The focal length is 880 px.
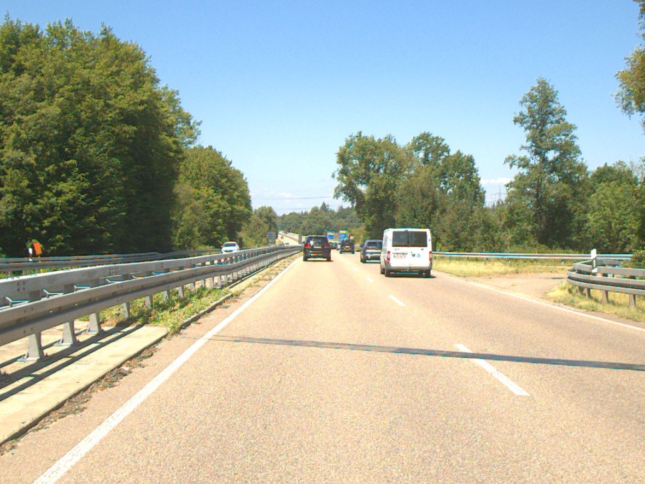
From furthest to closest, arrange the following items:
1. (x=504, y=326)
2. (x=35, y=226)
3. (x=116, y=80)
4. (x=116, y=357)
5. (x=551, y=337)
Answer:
(x=116, y=80) → (x=35, y=226) → (x=504, y=326) → (x=551, y=337) → (x=116, y=357)

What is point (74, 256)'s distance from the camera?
189ft

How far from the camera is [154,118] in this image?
2630 inches

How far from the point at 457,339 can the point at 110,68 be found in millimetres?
56202

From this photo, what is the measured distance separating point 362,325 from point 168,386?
22.2 ft

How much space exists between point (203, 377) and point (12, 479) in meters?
4.07

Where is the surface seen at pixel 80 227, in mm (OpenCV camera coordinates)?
(-15841, -895, 58225)

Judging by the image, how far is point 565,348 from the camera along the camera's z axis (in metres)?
12.3

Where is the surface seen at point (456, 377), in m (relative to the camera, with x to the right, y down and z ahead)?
(1.47, 1.41, 9.67)

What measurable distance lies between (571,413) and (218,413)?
305 centimetres

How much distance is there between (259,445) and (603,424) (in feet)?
9.43

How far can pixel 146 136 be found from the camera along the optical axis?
6853 centimetres

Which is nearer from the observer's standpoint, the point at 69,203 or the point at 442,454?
the point at 442,454

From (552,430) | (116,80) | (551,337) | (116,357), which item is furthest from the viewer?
(116,80)

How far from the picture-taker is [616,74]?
26643mm

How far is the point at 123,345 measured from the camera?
1165cm

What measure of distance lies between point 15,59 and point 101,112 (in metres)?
6.71

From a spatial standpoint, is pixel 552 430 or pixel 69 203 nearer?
pixel 552 430

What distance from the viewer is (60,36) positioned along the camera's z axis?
61623 mm

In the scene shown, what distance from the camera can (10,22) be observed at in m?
62.2

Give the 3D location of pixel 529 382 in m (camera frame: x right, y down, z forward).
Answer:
(2.19, 1.42, 9.33)

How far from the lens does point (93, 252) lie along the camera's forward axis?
207ft
